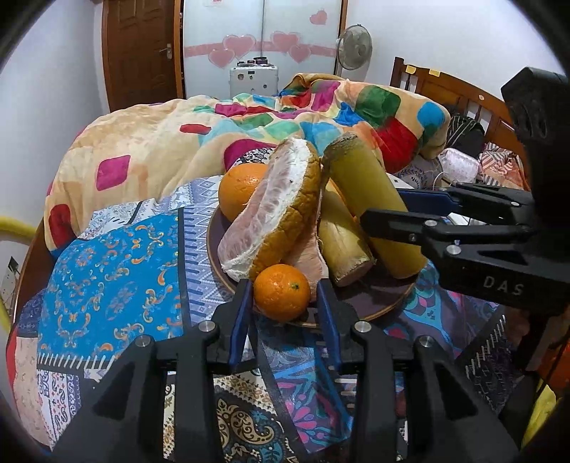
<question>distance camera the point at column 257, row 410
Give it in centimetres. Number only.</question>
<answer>9.9</answer>
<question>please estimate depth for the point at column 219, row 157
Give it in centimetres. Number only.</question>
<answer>37.3</answer>
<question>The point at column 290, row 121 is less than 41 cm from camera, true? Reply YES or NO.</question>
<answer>NO</answer>
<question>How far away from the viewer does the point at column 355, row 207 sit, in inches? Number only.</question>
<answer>5.6</answer>
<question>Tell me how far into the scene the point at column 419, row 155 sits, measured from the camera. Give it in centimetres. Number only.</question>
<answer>62.0</answer>
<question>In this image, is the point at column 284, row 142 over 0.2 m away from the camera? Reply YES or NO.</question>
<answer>NO</answer>
